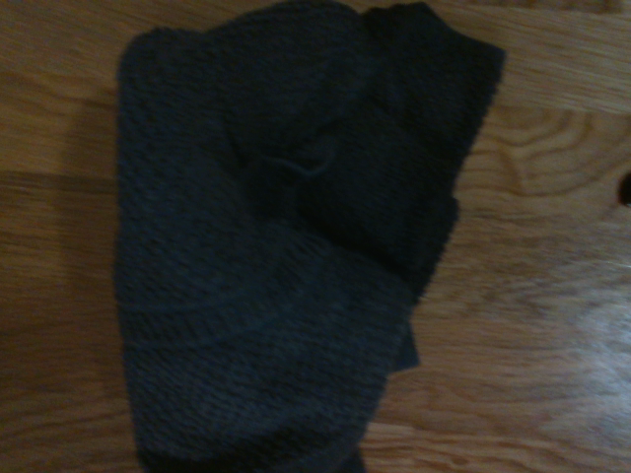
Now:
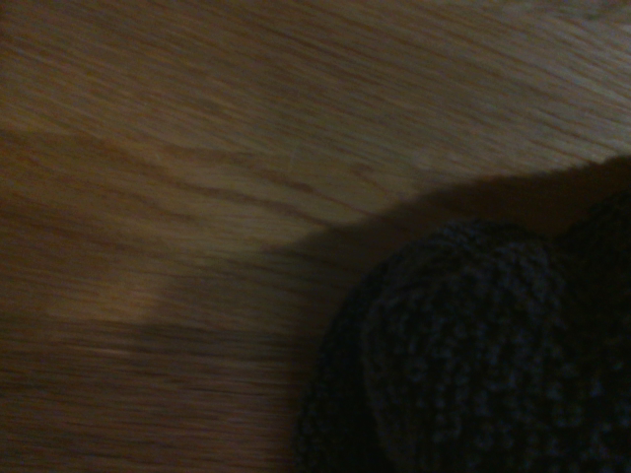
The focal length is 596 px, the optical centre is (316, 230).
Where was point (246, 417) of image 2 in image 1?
[89, 222]
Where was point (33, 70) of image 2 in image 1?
out of view
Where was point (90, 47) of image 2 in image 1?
[12, 24]
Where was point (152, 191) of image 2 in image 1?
[41, 100]
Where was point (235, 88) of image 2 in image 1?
[89, 42]
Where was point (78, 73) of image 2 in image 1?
[5, 38]
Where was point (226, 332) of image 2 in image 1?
[79, 176]
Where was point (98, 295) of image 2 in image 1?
[11, 156]
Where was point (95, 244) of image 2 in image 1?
[10, 129]
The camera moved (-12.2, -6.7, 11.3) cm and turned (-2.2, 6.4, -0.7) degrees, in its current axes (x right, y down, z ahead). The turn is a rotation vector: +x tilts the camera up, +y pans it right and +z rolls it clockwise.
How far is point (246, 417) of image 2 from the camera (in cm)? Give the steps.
Same point in image 1: (89, 222)
Lens distortion: small
Without the rotation = (89, 222) rotated by (2.2, -6.4, 0.7) degrees = (9, 195)
Shift in x = 9 - 246 = -237 px
Pixels from centre = 9 - 316 = -307 px
Depth = (focal length * move right - pixels from centre * move ahead) / shift = (596 * (-12.2) - (-307) * 11.3) / (-237) = (-7271.2 - (-3469.1)) / (-237) = -3802.1 / (-237) = 16.0 cm
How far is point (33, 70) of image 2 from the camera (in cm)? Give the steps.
Same point in image 1: out of view, so can't triangulate
Estimated depth ~ 16.7 cm
